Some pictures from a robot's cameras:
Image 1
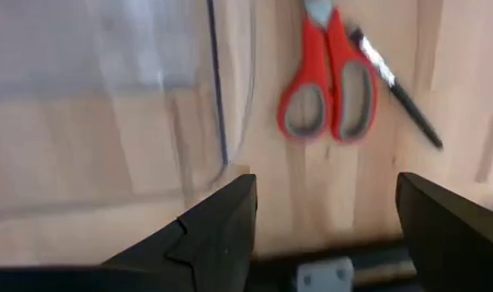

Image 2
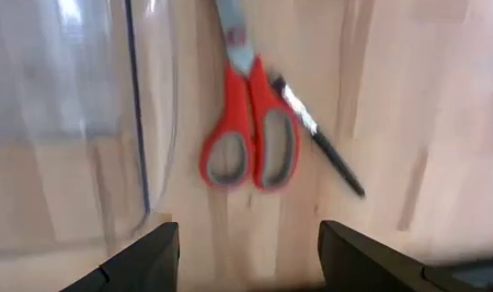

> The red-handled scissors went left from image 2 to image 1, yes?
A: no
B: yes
A
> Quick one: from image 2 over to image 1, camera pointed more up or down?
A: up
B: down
B
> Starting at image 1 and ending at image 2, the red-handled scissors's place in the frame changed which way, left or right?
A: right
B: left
B
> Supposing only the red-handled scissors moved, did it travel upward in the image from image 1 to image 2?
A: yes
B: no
B
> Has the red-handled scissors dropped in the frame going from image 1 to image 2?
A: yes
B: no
A
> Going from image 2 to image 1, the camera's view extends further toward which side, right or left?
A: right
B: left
B
